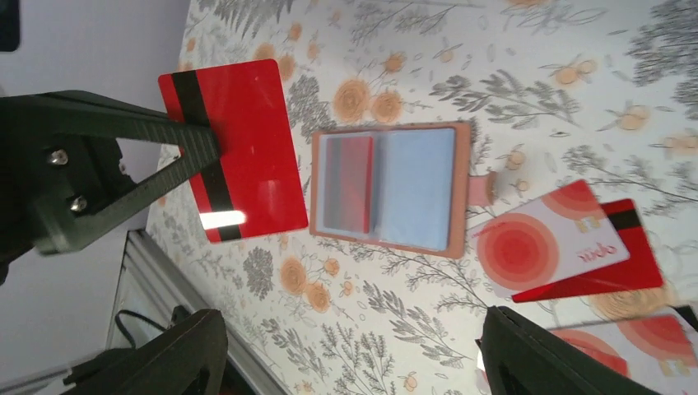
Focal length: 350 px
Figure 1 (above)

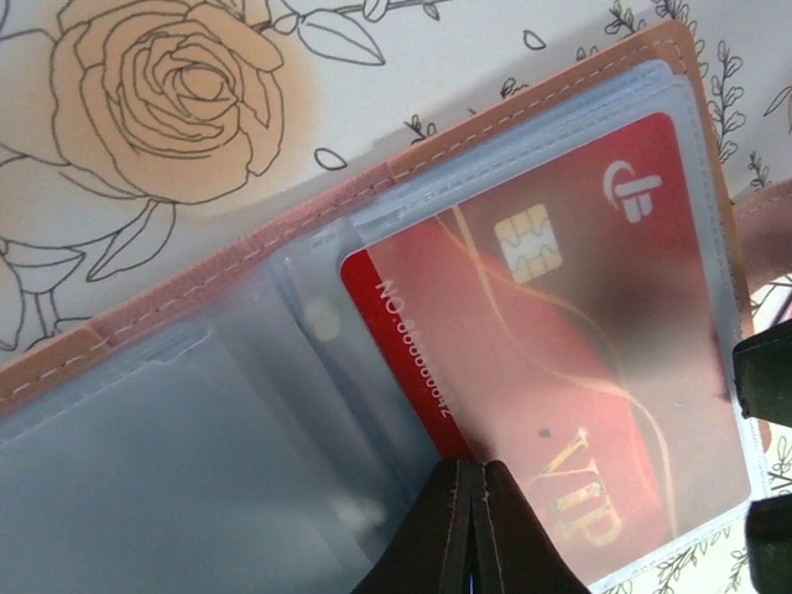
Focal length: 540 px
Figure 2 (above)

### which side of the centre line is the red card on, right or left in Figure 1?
left

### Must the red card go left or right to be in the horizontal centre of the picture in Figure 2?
left

